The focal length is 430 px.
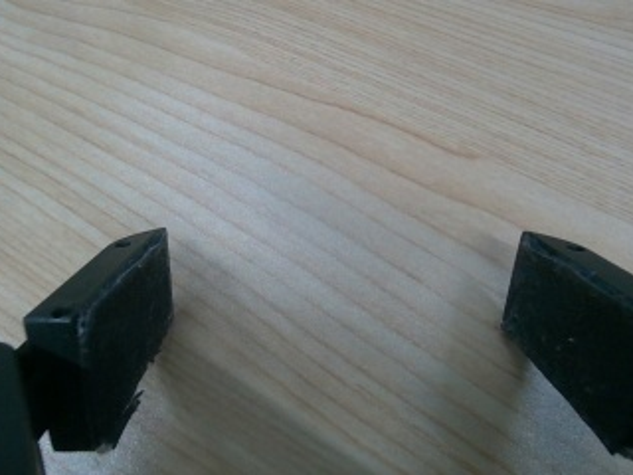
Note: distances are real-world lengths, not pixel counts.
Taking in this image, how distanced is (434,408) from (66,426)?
0.071 metres

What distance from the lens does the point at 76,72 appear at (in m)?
0.136

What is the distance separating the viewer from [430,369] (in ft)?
0.321

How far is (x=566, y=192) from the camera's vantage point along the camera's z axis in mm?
121

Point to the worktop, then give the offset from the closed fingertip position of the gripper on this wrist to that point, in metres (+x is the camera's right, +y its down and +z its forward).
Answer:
(353,149), offset (0.007, -0.032, 0.013)

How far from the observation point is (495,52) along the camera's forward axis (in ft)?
0.481

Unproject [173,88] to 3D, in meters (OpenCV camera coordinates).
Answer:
(-0.046, -0.048, 0.134)

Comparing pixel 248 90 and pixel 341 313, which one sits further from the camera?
pixel 248 90

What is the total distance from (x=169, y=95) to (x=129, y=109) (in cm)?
1.3

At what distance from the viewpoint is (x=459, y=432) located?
3.63 inches

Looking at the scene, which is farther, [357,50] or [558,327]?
[357,50]

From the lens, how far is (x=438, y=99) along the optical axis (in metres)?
0.136

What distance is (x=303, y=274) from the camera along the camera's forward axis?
0.352 ft

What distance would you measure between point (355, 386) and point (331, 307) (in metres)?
0.019

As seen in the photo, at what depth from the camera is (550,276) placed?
78 millimetres

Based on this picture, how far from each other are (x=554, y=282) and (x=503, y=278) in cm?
3.2

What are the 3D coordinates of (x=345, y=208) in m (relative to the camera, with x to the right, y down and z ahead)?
(0.008, -0.008, 0.116)
